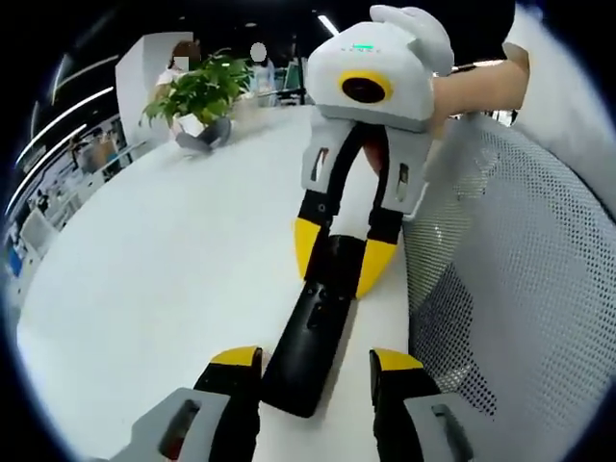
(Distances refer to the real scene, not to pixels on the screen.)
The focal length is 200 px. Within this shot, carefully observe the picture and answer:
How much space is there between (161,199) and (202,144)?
198 millimetres

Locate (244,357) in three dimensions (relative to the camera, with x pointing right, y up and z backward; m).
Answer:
(-0.038, -0.056, -0.089)

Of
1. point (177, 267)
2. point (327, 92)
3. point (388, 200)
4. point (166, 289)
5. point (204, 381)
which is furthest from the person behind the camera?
point (177, 267)

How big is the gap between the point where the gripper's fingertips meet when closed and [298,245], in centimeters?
6.3

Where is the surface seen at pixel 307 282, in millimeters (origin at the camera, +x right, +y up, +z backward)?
(-9, -27, -157)

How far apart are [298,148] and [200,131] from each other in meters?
0.357

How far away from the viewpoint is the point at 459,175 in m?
0.173

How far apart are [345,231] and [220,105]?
53.6 centimetres

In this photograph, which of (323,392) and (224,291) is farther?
(224,291)

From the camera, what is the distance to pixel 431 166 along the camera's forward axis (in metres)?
0.215

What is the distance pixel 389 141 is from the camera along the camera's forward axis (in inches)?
4.68

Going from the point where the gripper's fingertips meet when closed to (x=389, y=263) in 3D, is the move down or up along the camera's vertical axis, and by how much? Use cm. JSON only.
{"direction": "up", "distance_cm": 3.6}

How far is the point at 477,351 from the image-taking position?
0.116m

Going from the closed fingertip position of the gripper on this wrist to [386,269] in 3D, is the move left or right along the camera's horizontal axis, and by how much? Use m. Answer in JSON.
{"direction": "right", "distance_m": 0.064}

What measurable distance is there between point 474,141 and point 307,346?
9.87 inches

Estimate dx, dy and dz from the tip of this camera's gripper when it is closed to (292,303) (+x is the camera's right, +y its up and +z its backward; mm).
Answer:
(-18, 7, -31)

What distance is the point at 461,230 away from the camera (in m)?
0.169

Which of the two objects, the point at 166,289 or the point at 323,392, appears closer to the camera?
the point at 323,392

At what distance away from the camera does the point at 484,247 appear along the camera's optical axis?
0.458ft

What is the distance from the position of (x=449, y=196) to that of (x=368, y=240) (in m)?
0.132

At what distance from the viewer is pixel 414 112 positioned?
0.289ft

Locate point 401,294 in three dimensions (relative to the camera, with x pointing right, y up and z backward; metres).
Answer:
(0.070, -0.039, -0.159)

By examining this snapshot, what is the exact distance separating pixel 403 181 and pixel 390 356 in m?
0.112

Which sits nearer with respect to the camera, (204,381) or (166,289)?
(204,381)

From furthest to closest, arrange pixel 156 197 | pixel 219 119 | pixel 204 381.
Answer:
pixel 219 119, pixel 156 197, pixel 204 381

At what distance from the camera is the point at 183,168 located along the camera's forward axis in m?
0.389

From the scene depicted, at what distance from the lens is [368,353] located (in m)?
0.126
